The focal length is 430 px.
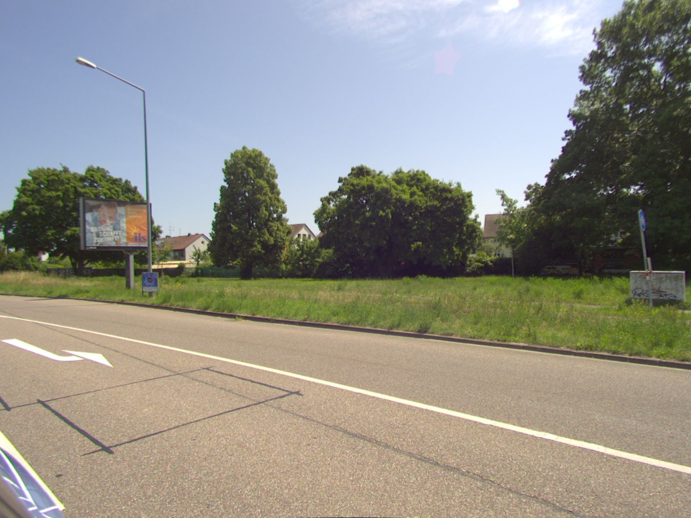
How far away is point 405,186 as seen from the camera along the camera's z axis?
38.4 meters

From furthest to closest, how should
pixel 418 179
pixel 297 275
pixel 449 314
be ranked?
pixel 297 275, pixel 418 179, pixel 449 314

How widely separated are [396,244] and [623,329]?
92.5 feet

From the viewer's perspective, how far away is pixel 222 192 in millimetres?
48949

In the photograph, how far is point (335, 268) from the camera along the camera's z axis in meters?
50.1

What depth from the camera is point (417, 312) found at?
1117 centimetres

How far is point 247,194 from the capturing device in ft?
158

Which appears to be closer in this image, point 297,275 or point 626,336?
point 626,336

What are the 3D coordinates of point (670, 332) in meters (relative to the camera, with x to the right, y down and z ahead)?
(5.33, 1.17, 6.94)

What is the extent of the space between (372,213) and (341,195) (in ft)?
27.2

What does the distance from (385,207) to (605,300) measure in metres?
22.2

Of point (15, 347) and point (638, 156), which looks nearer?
point (15, 347)

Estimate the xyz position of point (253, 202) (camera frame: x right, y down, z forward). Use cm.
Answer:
(-1015, -604, 4780)

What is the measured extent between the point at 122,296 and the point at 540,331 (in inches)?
803

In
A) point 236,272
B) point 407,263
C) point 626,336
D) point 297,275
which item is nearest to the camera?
point 626,336

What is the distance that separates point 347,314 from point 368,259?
34825 mm

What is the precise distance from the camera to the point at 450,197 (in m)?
36.7

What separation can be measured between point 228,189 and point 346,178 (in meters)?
14.2

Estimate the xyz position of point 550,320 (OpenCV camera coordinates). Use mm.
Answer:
(4781, 1389, 9912)

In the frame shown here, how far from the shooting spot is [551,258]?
42.8 meters

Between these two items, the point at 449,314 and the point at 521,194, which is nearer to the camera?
the point at 449,314

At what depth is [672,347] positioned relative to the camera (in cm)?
675

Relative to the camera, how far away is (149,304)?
1788cm
